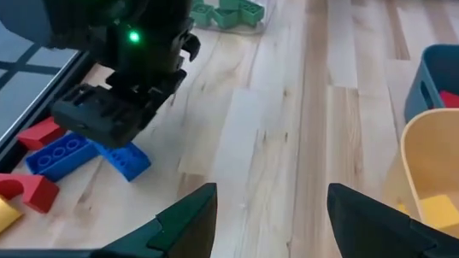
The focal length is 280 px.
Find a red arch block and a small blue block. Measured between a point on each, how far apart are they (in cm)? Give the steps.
Red arch block: at (8, 184), depth ≈ 28.1 cm
Small blue block: at (71, 150), depth ≈ 31.1 cm
Difference in the image plane ≈ 5.8 cm
Depth difference = 31.1 - 28.1 = 3.0 cm
Distance = √(difference in the image plane² + depth difference²) = √(5.8² + 3.0²) = 6.5 cm
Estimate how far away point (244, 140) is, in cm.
34.2
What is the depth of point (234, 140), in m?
0.342
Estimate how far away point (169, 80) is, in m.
0.267
